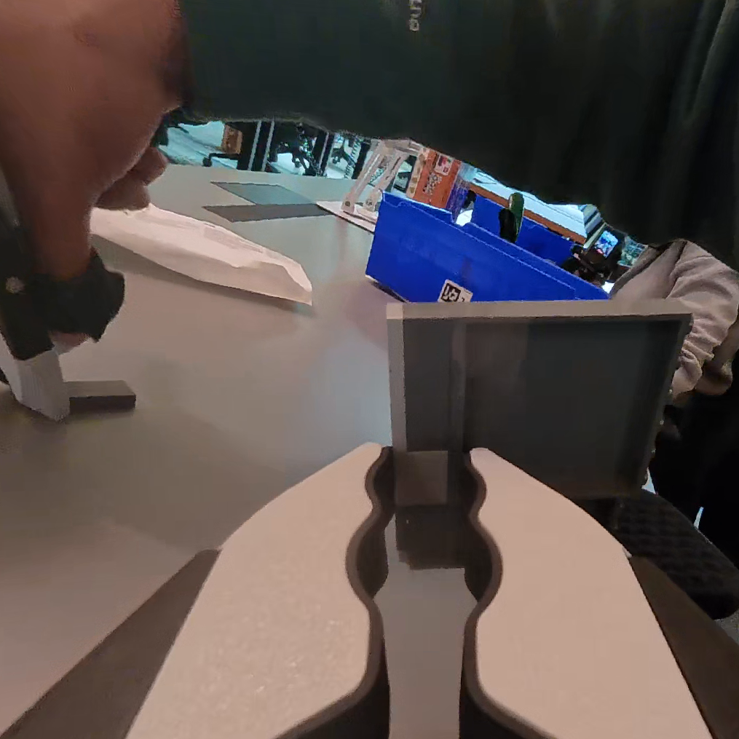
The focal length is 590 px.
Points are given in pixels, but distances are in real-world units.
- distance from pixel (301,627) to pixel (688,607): 0.06 metres
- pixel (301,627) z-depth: 0.08 metres
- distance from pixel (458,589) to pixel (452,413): 0.19 metres
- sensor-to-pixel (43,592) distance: 0.21 metres
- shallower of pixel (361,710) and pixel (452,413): pixel (361,710)
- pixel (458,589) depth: 0.28 metres
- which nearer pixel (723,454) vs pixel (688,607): pixel (688,607)
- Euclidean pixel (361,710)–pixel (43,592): 0.19 metres
